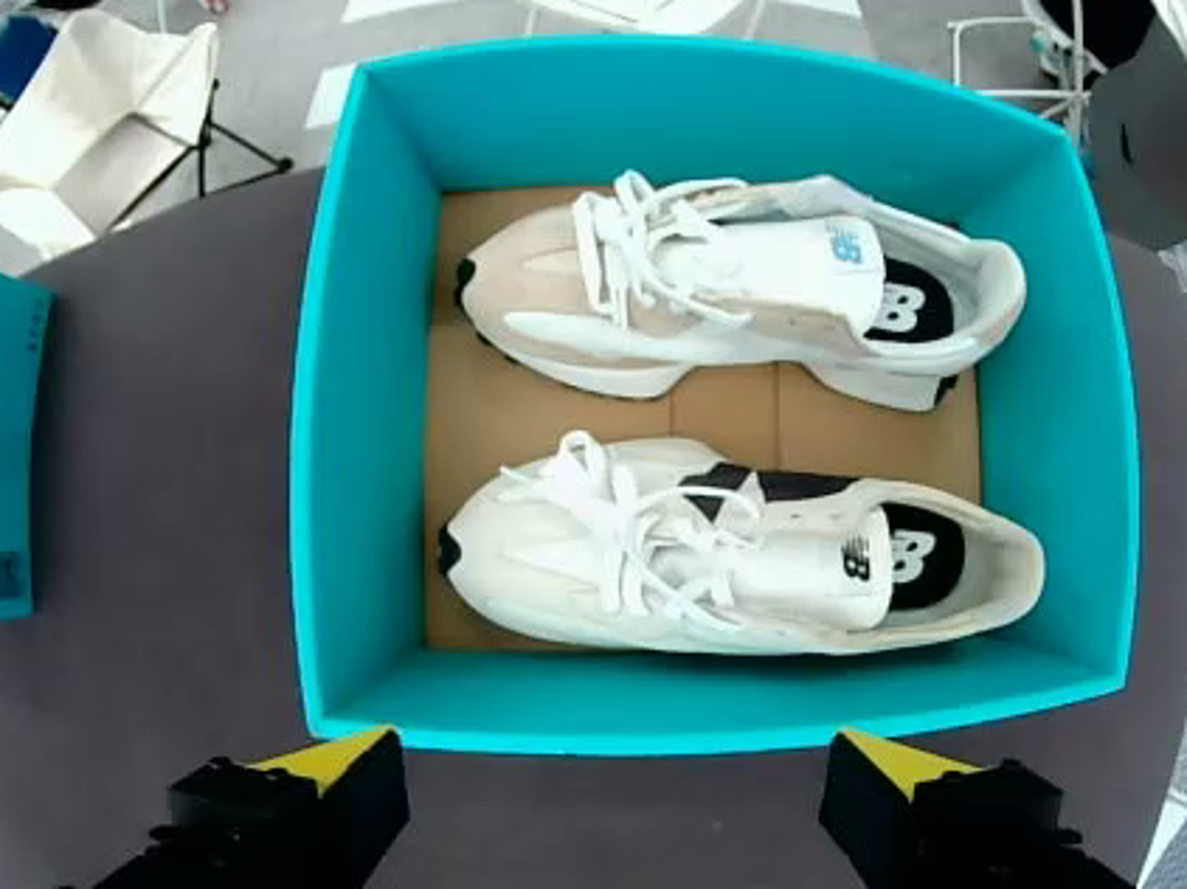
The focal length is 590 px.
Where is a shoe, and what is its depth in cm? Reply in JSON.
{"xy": [662, 547], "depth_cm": 25.3}
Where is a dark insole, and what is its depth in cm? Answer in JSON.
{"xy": [918, 302], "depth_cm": 28.5}
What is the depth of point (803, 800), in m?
0.342
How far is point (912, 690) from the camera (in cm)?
23.1
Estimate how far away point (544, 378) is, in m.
0.331
